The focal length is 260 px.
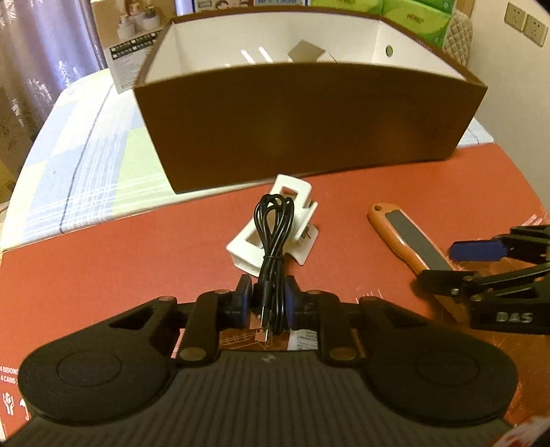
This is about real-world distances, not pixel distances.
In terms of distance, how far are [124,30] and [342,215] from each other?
41.8cm

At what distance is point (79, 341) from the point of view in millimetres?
53

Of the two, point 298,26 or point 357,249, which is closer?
point 357,249

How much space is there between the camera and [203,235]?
216 mm

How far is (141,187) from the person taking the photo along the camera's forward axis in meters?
0.243

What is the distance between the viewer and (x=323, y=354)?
2.41 inches

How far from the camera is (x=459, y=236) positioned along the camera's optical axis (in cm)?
21.5

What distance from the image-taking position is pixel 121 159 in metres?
0.266

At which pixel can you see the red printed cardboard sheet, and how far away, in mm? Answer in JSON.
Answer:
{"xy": [102, 258], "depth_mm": 201}

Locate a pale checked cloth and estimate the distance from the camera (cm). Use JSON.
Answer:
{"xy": [85, 171], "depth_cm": 25.7}

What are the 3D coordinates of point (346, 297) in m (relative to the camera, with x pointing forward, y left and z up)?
(0.186, -0.060, -0.061)

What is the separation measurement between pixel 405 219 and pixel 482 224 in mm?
128

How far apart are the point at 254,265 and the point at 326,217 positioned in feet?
0.289

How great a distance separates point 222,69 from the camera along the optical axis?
14.2cm

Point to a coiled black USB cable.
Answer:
(273, 237)

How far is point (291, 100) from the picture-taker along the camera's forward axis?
17.3 centimetres

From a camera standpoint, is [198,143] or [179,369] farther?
[198,143]

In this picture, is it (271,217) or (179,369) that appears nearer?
(179,369)

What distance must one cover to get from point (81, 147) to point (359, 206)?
1.197 ft

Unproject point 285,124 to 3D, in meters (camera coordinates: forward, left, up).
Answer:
(0.193, -0.013, 0.074)

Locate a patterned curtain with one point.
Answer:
[35,50]
